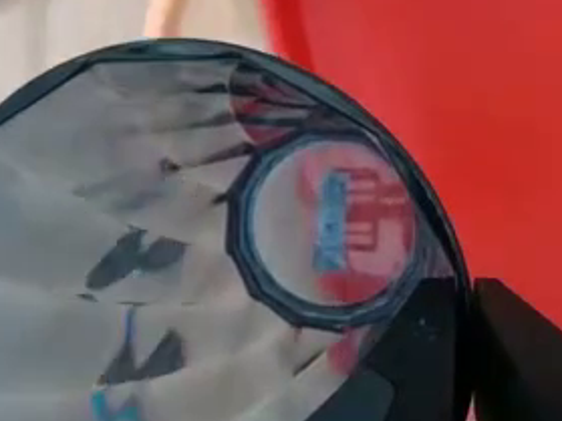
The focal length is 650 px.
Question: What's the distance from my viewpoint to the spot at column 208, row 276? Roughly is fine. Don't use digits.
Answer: One hundred forty-four millimetres

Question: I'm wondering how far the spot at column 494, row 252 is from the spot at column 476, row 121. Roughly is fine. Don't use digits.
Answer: Seventy-nine millimetres

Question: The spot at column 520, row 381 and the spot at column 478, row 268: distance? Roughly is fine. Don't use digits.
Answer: Two hundred eighty-three millimetres

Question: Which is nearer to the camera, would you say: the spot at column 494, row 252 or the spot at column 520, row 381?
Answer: The spot at column 520, row 381

